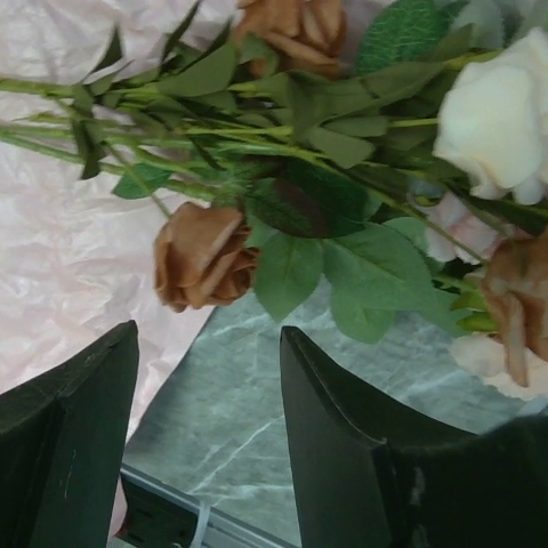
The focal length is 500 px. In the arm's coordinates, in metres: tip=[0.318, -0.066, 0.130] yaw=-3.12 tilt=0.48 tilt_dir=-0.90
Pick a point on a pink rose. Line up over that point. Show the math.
Pink rose: at (449, 214)
Going straight down, the gripper lands at: (243, 272)
Gap right in the picture ≈ 0.068 m
Gap up in the picture ≈ 0.022 m
Picture right, in the arm's axes = (cos(yaw), sin(yaw)) = (cos(-3.12), sin(-3.12)) = (-1.000, -0.022)
Picture up, in the arm's axes = (-sin(yaw), cos(yaw)) = (0.022, -1.000)
Move = gap right × picture right + gap up × picture up = 0.068 × (-1.000, -0.022) + 0.022 × (0.022, -1.000) = (-0.068, -0.023) m
New position = tip + move = (0.318, -0.066) + (-0.068, -0.023) = (0.250, -0.089) m
Length of the move = √((-0.068)² + (-0.023)²) = 0.072 m
Already lined up (within 0.02 m)? 0.072 ≥ 0.02, so no
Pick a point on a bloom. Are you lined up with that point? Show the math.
Bloom: at (203, 256)
Going straight down, the gripper lands at: (243, 272)
Gap right in the picture ≈ -0.013 m
Gap up in the picture ≈ 0.008 m
Picture right, in the arm's axes = (cos(yaw), sin(yaw)) = (cos(-3.12), sin(-3.12)) = (-1.000, -0.022)
Picture up, in the arm's axes = (-sin(yaw), cos(yaw)) = (0.022, -1.000)
Move = gap right × picture right + gap up × picture up = -0.013 × (-1.000, -0.022) + 0.008 × (0.022, -1.000) = (0.013, -0.008) m
New position = tip + move = (0.318, -0.066) + (0.013, -0.008) = (0.331, -0.074) m
Length of the move = √(0.013² + (-0.008)²) = 0.015 m
Lined up (within 0.02 m)? 0.015 < 0.02, so yes
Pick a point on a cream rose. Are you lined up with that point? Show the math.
Cream rose: at (530, 97)
Going straight down, the gripper lands at: (243, 272)
Gap right in the picture ≈ 0.077 m
Gap up in the picture ≈ 0.067 m
Picture right, in the arm's axes = (cos(yaw), sin(yaw)) = (cos(-3.12), sin(-3.12)) = (-1.000, -0.022)
Picture up, in the arm's axes = (-sin(yaw), cos(yaw)) = (0.022, -1.000)
Move = gap right × picture right + gap up × picture up = 0.077 × (-1.000, -0.022) + 0.067 × (0.022, -1.000) = (-0.076, -0.069) m
New position = tip + move = (0.318, -0.066) + (-0.076, -0.069) = (0.242, -0.135) m
Length of the move = √((-0.076)² + (-0.069)²) = 0.103 m
Lined up (within 0.02 m)? 0.103 ≥ 0.02, so no
